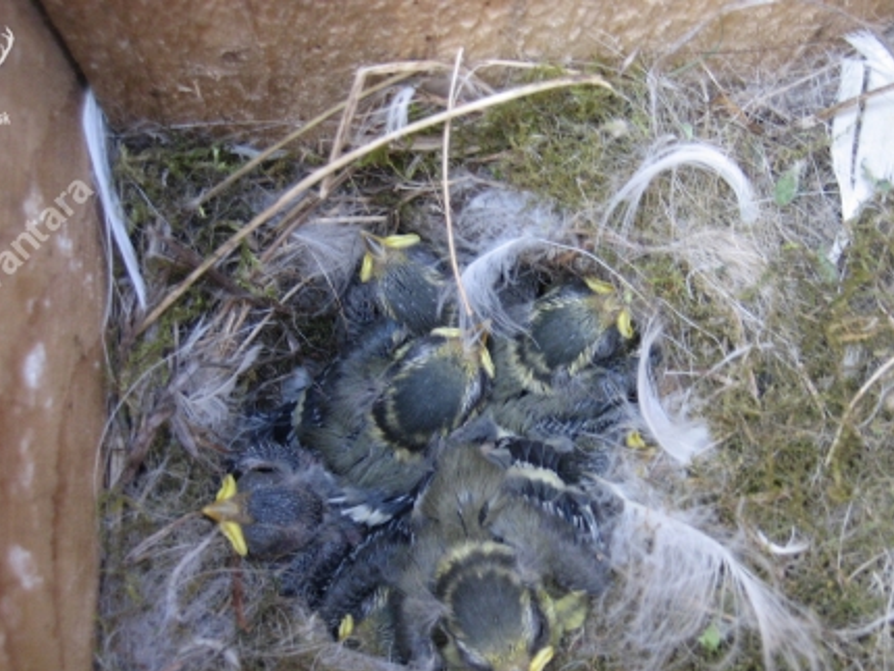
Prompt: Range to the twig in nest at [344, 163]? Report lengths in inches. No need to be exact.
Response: Approx. 7 in.

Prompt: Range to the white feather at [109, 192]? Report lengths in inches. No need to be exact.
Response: Approx. 7 in.

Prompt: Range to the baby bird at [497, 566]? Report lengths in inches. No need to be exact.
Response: Approx. 8 in.

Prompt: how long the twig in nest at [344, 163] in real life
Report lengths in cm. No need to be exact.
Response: Approx. 8 cm.

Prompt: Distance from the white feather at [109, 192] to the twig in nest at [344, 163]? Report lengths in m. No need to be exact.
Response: Approx. 0.04 m.

